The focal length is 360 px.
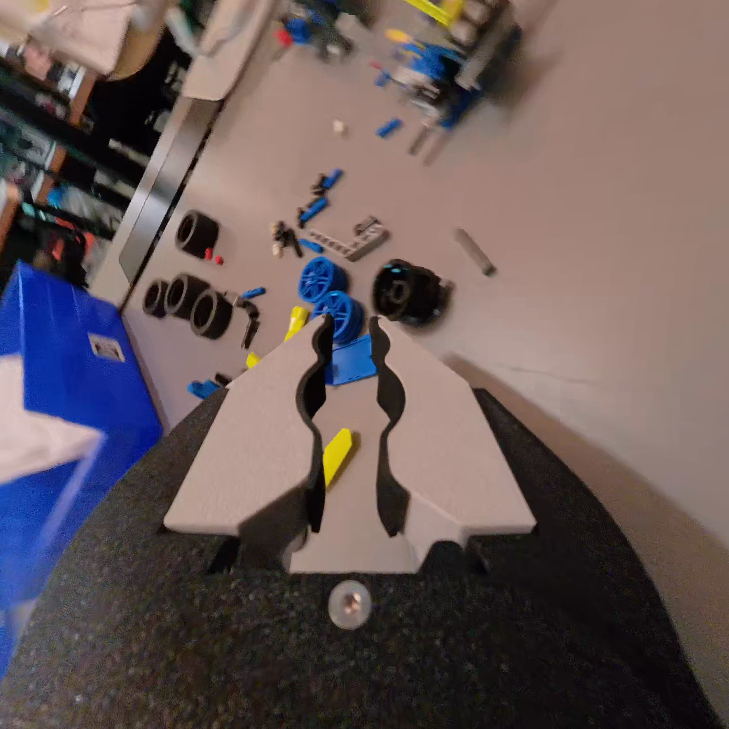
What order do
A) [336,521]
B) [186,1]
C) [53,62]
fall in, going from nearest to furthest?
[336,521] → [186,1] → [53,62]

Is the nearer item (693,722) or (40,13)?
(693,722)

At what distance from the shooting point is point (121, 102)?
53.17 inches

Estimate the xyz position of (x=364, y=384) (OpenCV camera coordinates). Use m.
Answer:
(-0.001, 0.012, 0.204)

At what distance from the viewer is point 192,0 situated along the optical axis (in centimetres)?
55.1

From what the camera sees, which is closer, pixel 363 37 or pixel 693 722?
pixel 693 722

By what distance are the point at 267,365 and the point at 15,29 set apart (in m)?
0.440

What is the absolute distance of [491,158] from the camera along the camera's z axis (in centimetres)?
18.6

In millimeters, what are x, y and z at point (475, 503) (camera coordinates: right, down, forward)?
(21, 26, 69)

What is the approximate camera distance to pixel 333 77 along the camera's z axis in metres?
0.284

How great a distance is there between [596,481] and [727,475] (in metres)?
0.035

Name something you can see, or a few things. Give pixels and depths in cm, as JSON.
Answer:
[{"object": "grey axle", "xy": [474, 252], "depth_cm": 17.8}, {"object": "flat blue plate", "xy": [352, 368], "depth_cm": 20.9}, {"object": "grey worktop", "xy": [620, 254], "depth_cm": 14.4}, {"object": "grey angled beam", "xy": [354, 242], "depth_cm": 22.3}, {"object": "blue bin", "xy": [41, 393], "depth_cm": 26.3}, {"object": "black wheel hub", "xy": [407, 296], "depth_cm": 16.9}]

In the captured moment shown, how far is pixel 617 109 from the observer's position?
0.507ft

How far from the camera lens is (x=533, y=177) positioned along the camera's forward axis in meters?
0.171

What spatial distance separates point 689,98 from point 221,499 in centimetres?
21.1

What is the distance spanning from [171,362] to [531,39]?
0.362 metres

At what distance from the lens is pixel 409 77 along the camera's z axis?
21.0cm

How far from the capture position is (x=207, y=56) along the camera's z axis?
0.452 meters
